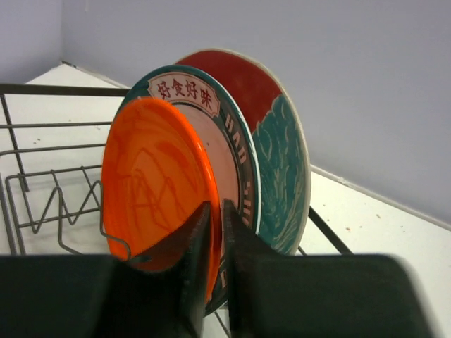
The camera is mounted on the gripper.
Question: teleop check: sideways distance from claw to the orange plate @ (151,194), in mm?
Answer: Left: 47 mm.

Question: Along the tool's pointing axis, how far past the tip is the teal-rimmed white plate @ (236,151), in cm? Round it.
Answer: 4 cm.

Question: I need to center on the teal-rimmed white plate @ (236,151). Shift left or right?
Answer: Right.

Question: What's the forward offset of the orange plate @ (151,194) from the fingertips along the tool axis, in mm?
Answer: 32 mm.

